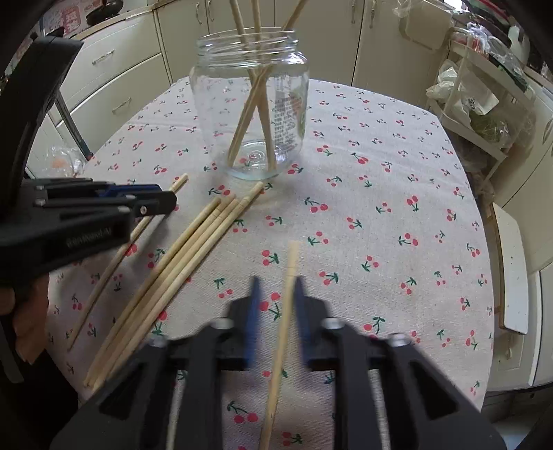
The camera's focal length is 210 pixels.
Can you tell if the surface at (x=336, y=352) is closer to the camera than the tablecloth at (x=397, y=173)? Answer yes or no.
Yes

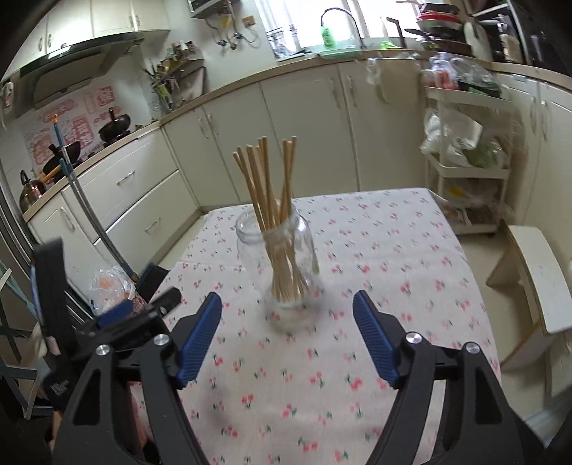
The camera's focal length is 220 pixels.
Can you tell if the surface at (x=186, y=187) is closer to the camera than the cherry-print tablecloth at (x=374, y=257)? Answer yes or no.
No

